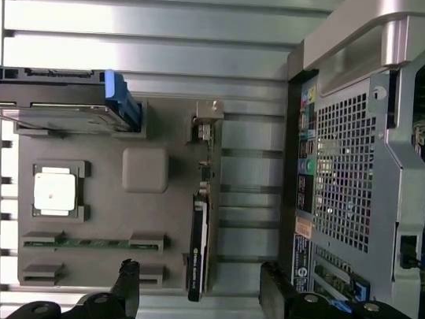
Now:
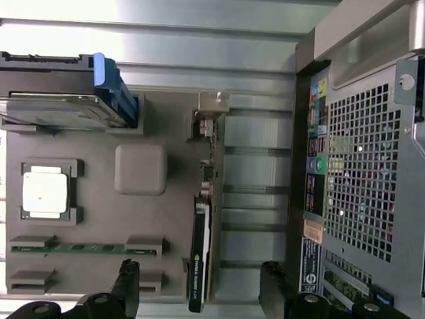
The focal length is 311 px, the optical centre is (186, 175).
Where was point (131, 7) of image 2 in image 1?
[134, 19]
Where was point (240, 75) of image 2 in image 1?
[236, 82]
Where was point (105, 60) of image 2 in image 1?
[115, 75]
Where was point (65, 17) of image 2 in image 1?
[73, 29]
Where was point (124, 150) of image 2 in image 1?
[131, 153]
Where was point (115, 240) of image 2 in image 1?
[119, 236]
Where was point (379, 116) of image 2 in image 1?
[359, 122]
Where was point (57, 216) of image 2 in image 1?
[66, 213]
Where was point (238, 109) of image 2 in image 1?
[234, 113]
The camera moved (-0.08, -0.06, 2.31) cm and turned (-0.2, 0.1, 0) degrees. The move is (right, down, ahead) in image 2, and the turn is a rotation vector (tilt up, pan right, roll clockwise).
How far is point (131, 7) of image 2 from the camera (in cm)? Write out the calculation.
Same point in image 1: (134, 19)
Lens distortion: small
With the camera's turn undone = (134, 19) rotated by (0.2, -0.1, 0) degrees = (133, 18)
Parallax in y = 18 - 7 = 11 px
Pixels from centre = 18 - 175 = -157 px
Depth = (focal length * move down - pixels from centre * move ahead) / parallax = (311 * (-0.06) - (-157) * 2.31) / 11 = (-18.66 - (-362.67)) / 11 = 344.01 / 11 = 31.3 cm
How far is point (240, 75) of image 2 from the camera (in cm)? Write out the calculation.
Same point in image 1: (236, 82)
Lens distortion: small
With the camera's turn undone = (236, 82) rotated by (0.2, -0.1, 0) degrees = (235, 81)
Parallax in y = 81 - 75 = 6 px, too small to triangulate
Depth by eye ~ 31.9 cm
